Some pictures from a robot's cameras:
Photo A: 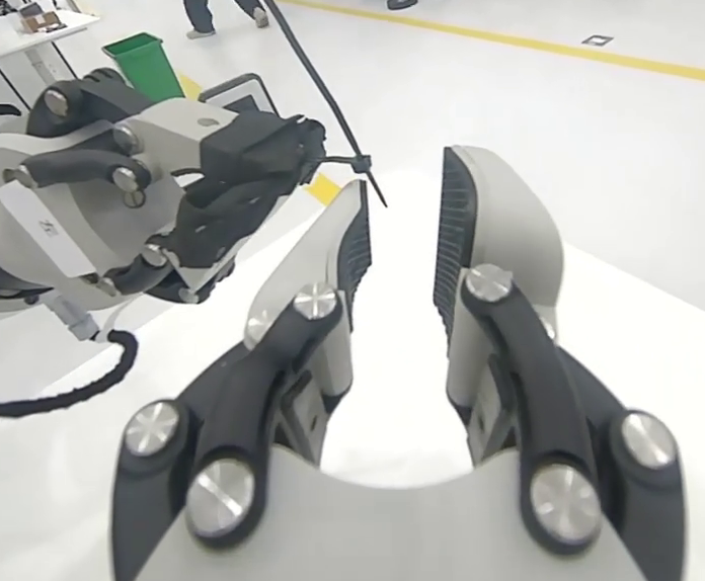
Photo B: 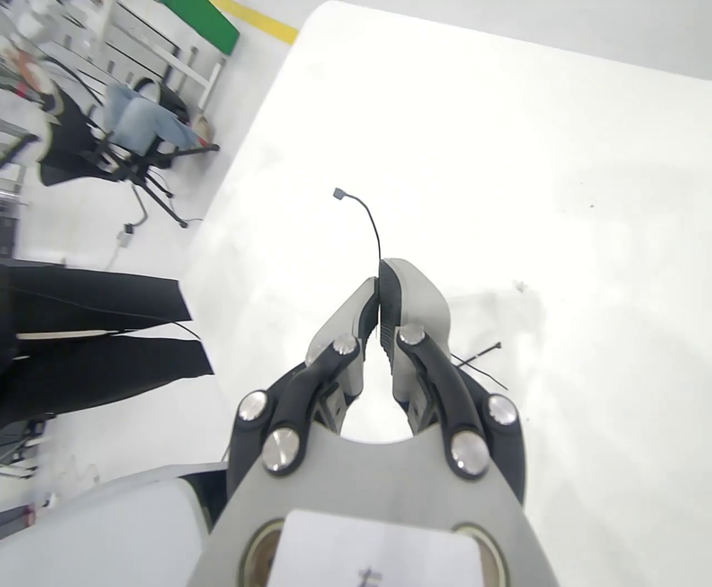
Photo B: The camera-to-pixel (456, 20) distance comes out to 101 centimeters.
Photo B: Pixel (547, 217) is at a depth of 21 centimeters.
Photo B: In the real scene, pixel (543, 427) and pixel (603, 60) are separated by 29 centimeters, point to point.
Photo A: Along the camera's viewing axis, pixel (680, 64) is 166 centimeters out.
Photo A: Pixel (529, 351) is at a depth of 8 centimeters.
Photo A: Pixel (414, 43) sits 252 centimeters from the camera.
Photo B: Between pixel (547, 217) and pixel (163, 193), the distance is 299 centimeters.
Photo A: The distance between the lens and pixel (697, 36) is 176 centimeters.
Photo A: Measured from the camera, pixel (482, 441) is 9 centimeters away.
